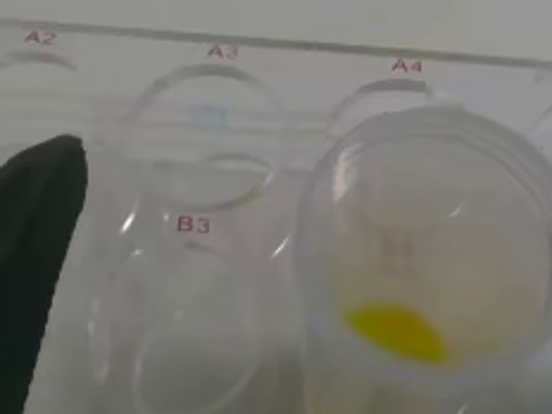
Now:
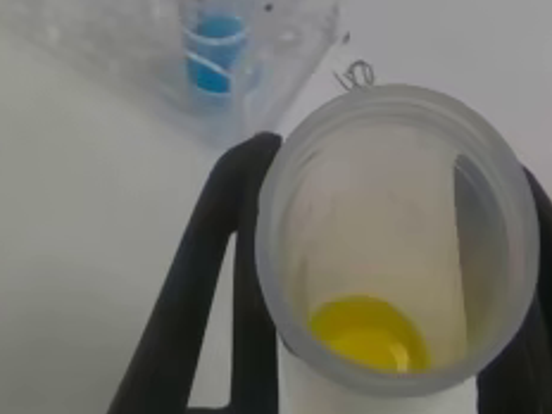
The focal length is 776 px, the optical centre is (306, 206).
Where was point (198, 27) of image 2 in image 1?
out of view
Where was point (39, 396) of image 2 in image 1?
out of view
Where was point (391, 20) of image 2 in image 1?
out of view
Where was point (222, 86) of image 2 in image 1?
out of view
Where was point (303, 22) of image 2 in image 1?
out of view
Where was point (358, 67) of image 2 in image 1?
out of view
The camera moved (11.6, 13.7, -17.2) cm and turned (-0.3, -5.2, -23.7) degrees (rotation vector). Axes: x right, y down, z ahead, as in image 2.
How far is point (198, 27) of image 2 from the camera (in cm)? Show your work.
In image 1: out of view, so can't triangulate
Depth ≈ 28.4 cm
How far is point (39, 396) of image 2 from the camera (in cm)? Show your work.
In image 1: out of view, so can't triangulate
Depth ≈ 30.2 cm
